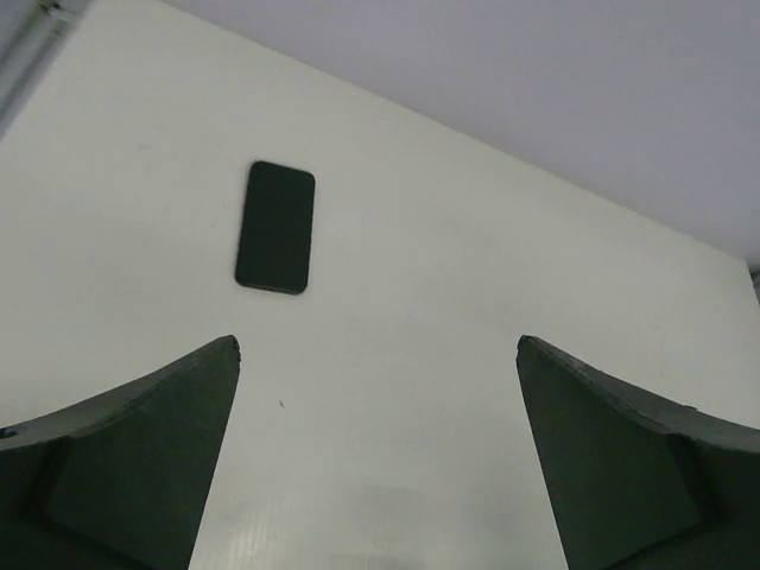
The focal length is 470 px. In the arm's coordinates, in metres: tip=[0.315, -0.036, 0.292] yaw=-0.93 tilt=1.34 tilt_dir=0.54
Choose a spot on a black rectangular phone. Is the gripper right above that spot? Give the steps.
Black rectangular phone: at (278, 210)
Spot straight below the gripper: (243, 443)
Gap right in the picture ≈ 0.007 m
Gap up in the picture ≈ 0.233 m
Picture right, in the arm's axes = (cos(yaw), sin(yaw)) = (cos(-0.93), sin(-0.93)) = (0.598, -0.802)
Picture up, in the arm's axes = (-sin(yaw), cos(yaw)) = (0.802, 0.598)
Move = gap right · picture right + gap up · picture up = 0.007 · (0.598, -0.802) + 0.233 · (0.802, 0.598) = (0.191, 0.134) m
Target = tip + move = (0.315, -0.036) + (0.191, 0.134) = (0.506, 0.098) m
Length of the move = √(0.191² + 0.134²) = 0.233 m
Lined up (within 0.02 m)? 0.233 ≥ 0.02, so no
